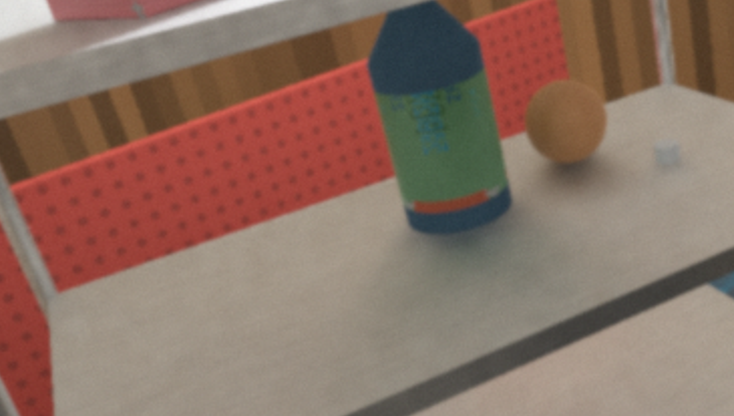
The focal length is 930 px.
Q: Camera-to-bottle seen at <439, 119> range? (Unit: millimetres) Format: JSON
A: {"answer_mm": 550}
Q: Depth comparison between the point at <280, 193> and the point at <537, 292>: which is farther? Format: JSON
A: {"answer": "point at <280, 193>"}
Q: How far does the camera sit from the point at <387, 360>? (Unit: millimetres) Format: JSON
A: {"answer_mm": 462}
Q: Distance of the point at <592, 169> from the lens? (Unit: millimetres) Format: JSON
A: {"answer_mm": 614}
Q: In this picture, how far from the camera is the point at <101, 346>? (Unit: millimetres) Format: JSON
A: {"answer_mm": 559}
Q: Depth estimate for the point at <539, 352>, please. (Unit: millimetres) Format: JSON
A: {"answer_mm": 452}
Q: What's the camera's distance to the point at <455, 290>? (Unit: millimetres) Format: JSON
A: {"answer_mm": 510}
